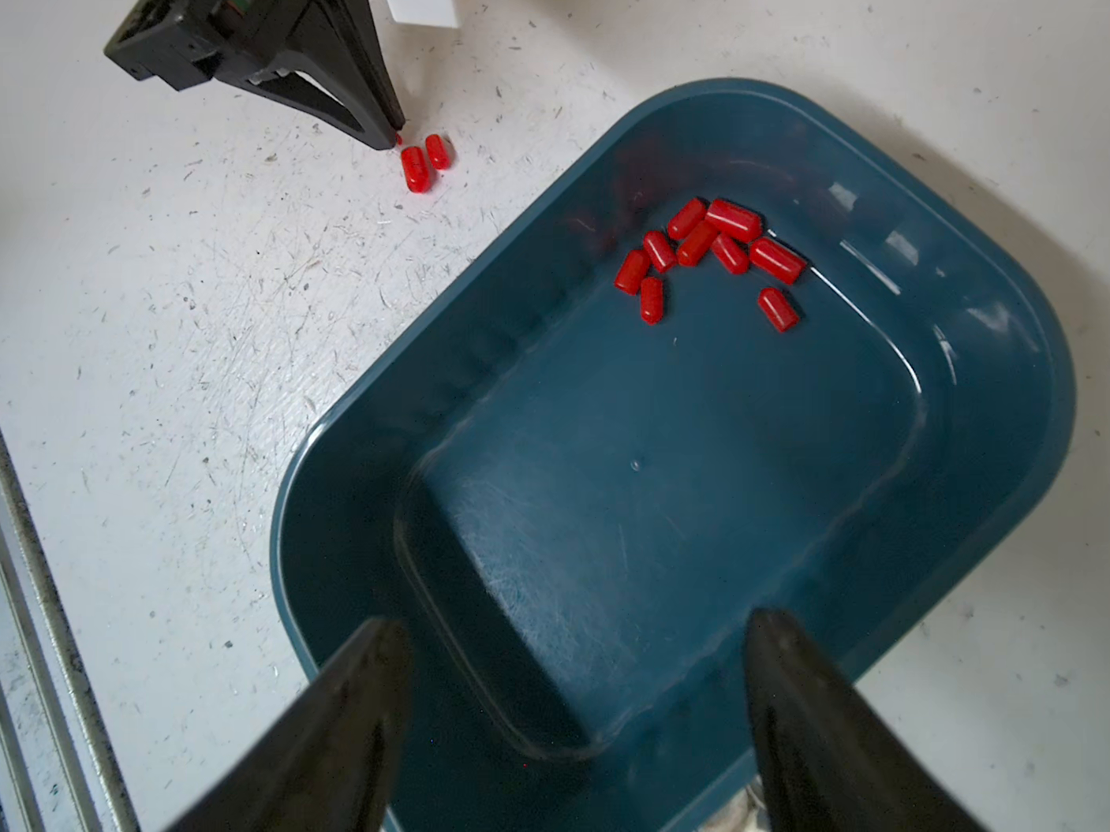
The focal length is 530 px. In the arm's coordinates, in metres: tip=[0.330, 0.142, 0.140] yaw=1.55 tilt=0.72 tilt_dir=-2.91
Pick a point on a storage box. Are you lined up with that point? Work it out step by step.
Storage box: at (1060, 393)
Spot straight below the gripper: (627, 558)
Error right in the image ≈ 0.127 m
Error up in the image ≈ 0.052 m
Image right, in the arm's axes = (cos(yaw), sin(yaw)) = (cos(1.55), sin(1.55)) = (0.021, 1.000)
Image up, in the arm's axes = (-sin(yaw), cos(yaw)) = (-1.000, 0.021)
Move = error right · image right + error up · image up = 0.127 · (0.021, 1.000) + 0.052 · (-1.000, 0.021) = (-0.049, 0.128) m
New position = tip + move = (0.330, 0.142) + (-0.049, 0.128) = (0.281, 0.270) m
Length of the move = √((-0.049)² + 0.128²) = 0.137 m
Lined up (within 0.02 m)? 0.137 ≥ 0.02, so no
